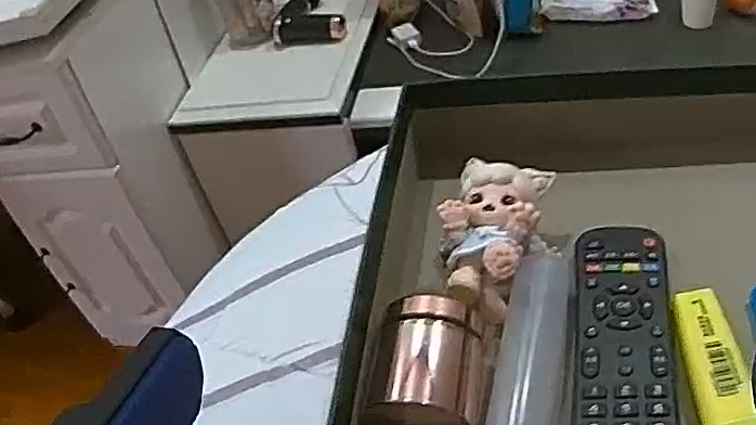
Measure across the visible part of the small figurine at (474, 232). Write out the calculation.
Physical size ≈ 4.3 cm
Endpoints: (440, 221), (527, 250)
Size in pixels = √((527 - 440)² + (250 - 221)²) = 92 px
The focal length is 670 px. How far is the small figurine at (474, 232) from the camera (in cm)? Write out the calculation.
Distance = focal length × physical size / size in pixels = 670 × 4.3 / 92 = 31.3 cm
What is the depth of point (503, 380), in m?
0.261
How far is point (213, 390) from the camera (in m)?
0.290
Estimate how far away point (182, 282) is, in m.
1.007
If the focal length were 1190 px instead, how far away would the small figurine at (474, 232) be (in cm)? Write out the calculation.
Distance = focal length × physical size / size in pixels = 1190 × 4.3 / 92 = 55.6 cm
